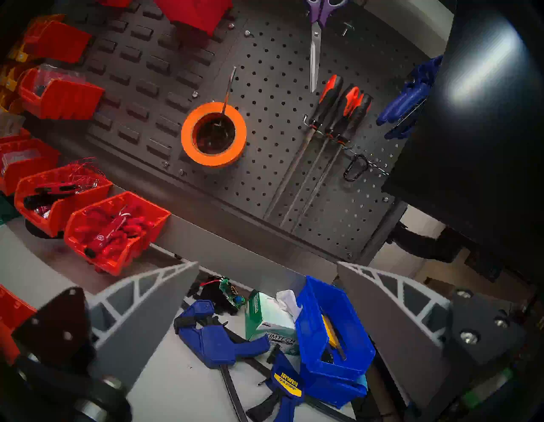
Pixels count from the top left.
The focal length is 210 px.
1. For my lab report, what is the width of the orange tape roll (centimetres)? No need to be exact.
12 centimetres
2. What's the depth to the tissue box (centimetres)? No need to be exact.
39 centimetres
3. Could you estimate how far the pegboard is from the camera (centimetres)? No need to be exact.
36 centimetres
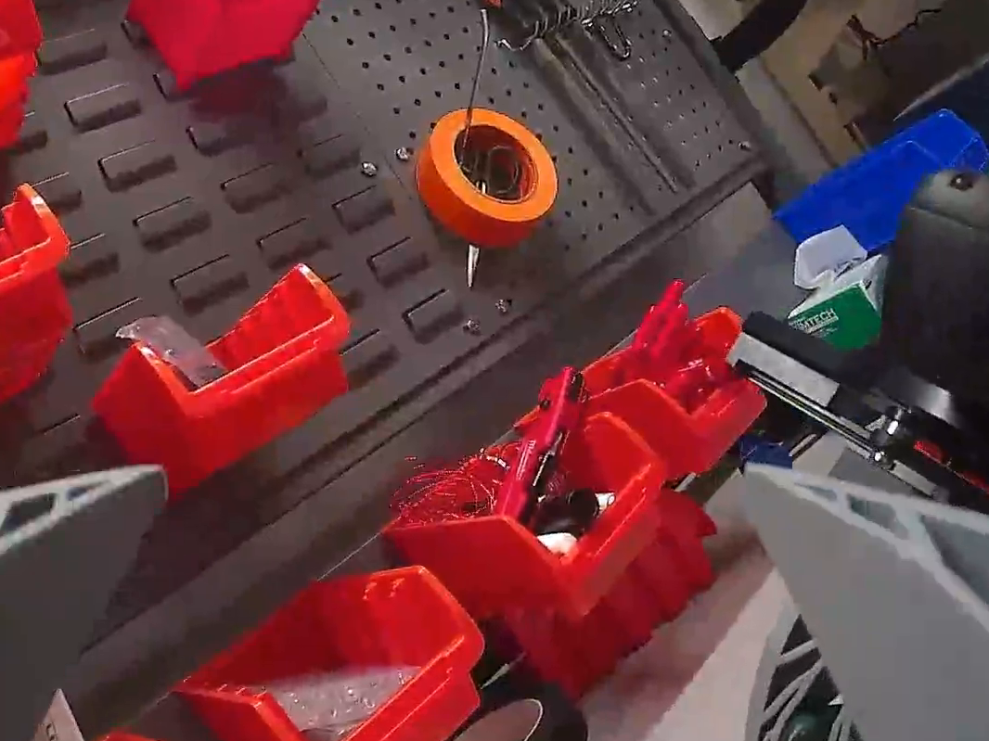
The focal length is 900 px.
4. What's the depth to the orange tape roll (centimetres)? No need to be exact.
71 centimetres
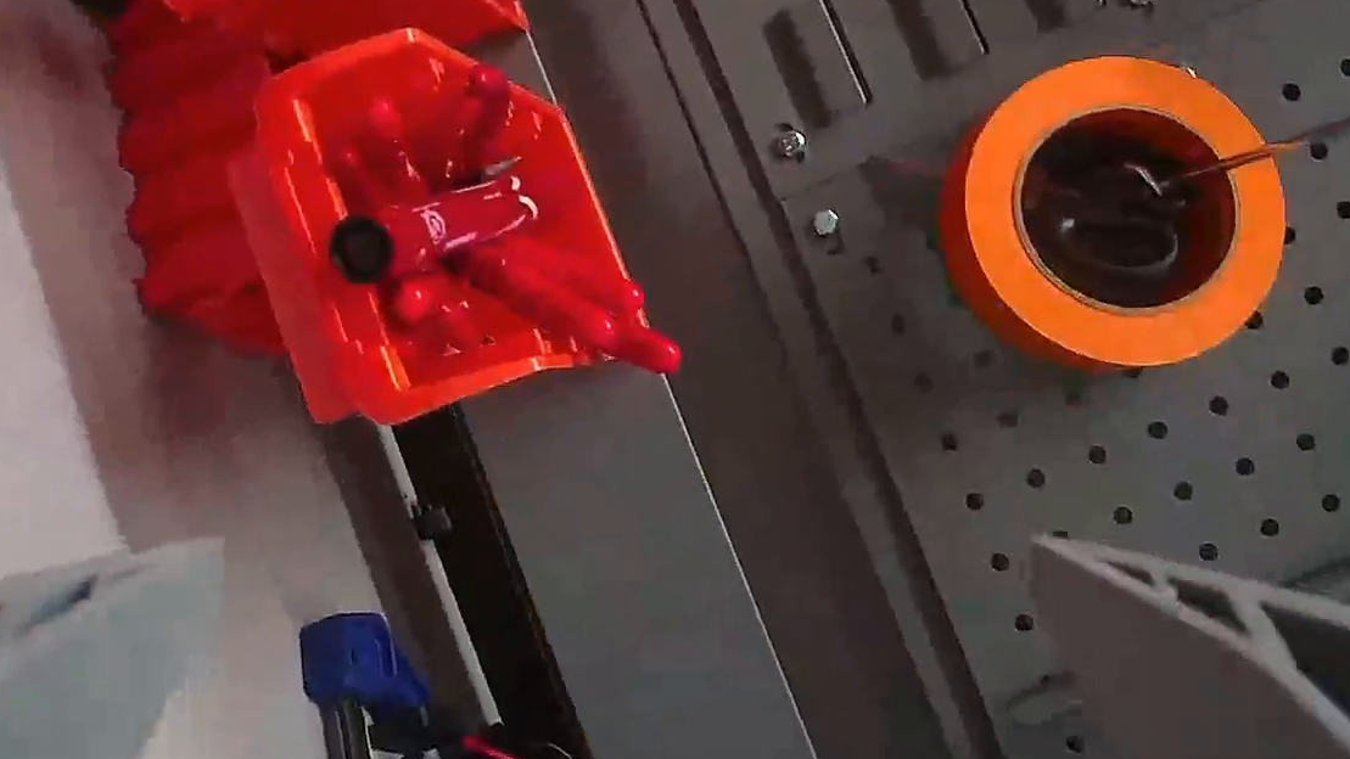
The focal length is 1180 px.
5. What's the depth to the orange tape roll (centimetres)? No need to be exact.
42 centimetres
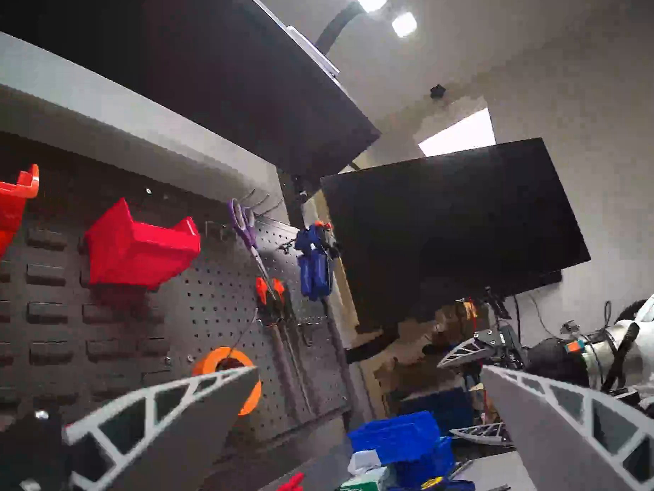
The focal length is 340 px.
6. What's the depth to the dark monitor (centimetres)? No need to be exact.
79 centimetres
